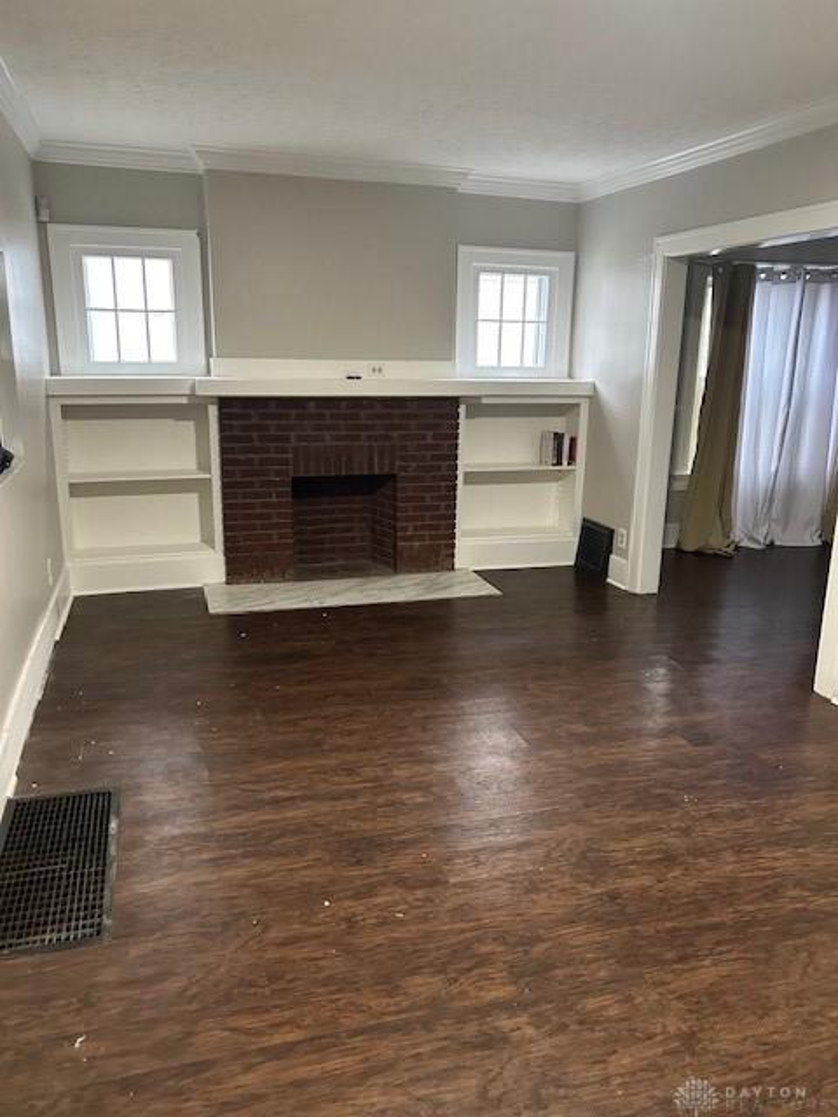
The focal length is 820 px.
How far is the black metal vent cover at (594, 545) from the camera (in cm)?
556.2
